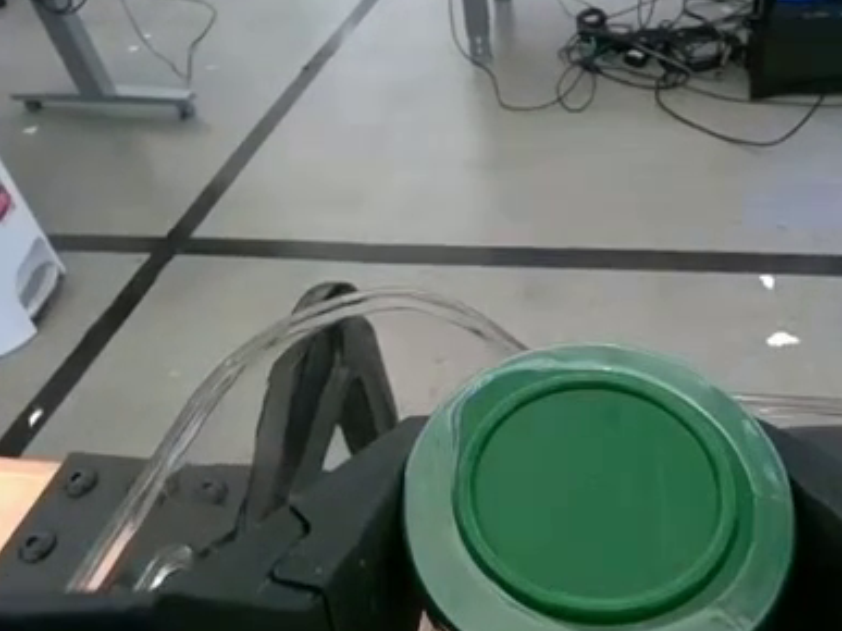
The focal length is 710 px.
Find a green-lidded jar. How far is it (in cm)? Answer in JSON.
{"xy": [601, 503], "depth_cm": 8.2}
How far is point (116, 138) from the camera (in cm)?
220.7
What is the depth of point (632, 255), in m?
1.532
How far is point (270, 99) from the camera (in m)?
2.298
